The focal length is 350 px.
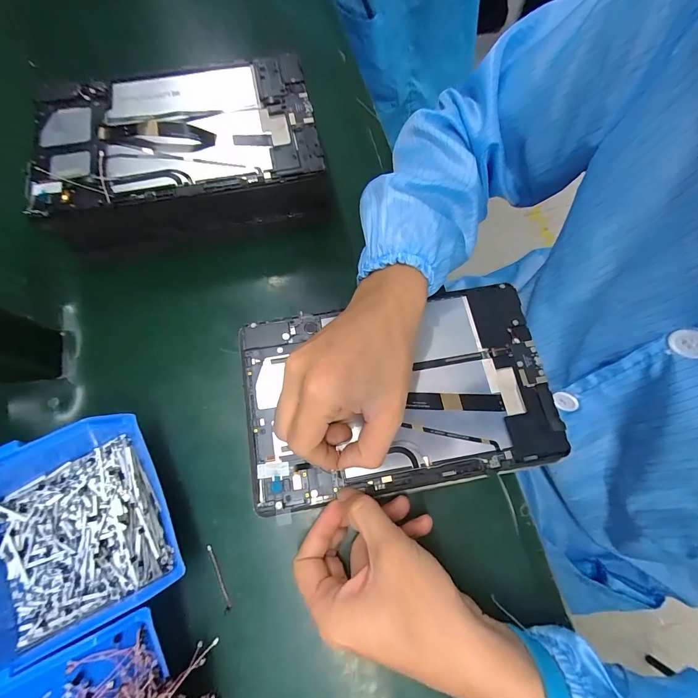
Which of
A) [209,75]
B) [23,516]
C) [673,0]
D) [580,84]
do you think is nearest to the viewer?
[673,0]

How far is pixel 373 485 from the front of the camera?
10.28 inches

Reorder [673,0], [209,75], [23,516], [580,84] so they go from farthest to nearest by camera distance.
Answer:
[209,75], [23,516], [580,84], [673,0]

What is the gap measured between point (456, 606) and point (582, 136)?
0.314 metres

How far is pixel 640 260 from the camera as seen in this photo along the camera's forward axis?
0.231m

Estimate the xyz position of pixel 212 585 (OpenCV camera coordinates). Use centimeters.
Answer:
(-10.2, 17.6, 26.2)

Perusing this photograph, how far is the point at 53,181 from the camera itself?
28.5 cm

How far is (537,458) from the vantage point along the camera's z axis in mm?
270

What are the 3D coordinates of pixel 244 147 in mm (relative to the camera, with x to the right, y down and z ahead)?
(-91, -174, 304)

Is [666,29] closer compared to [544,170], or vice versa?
[666,29]

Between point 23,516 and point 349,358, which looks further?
point 23,516

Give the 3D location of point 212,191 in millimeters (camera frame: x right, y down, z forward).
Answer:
(-112, -129, 289)

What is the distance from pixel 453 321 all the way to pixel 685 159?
0.196 metres

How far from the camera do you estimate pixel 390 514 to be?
24.9cm

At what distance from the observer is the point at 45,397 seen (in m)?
0.297

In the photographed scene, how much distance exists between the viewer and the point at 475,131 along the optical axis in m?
0.287

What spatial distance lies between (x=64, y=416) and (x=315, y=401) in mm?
240

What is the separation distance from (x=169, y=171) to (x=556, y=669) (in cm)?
43.4

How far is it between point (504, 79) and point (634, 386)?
10.22 inches

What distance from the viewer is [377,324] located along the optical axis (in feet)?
0.743

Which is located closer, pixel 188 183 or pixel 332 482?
pixel 332 482

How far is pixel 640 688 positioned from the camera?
0.669ft

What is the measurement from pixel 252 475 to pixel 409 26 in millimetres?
860
